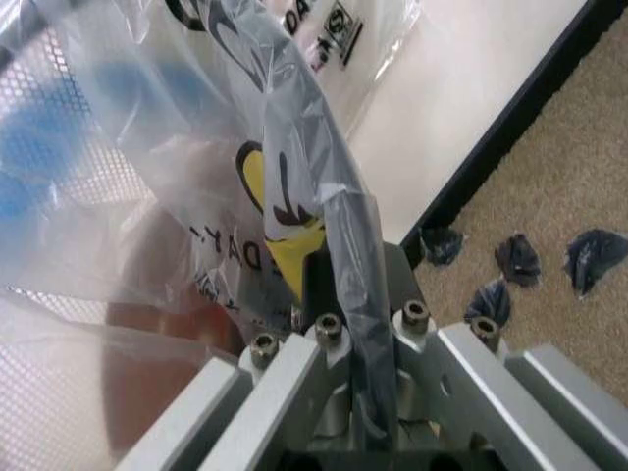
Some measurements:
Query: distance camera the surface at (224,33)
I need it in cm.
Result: 10.7 cm.
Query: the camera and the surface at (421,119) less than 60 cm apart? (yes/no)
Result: Yes.
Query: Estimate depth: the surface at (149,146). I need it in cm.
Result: 16.6 cm.
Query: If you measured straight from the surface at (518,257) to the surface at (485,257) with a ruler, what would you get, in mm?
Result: 43 mm.
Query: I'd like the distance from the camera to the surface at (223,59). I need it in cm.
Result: 11.9 cm.
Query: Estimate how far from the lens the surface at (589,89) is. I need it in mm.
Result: 404 mm.
